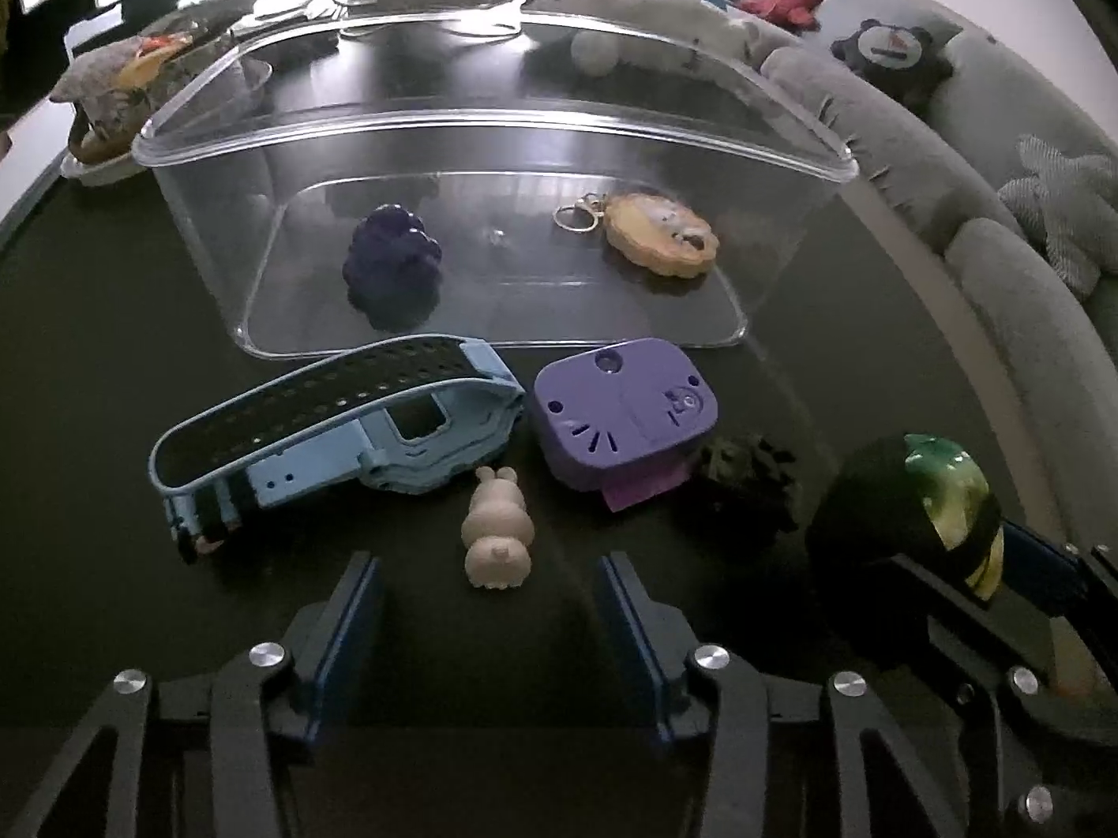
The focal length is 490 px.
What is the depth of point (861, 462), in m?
0.098
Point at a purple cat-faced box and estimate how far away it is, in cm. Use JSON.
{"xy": [620, 409], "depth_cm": 13.5}
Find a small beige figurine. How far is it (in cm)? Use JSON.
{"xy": [497, 540], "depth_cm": 12.4}
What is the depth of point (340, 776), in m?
0.105
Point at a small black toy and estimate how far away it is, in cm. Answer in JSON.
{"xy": [746, 473], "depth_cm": 12.9}
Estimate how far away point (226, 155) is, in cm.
9.4
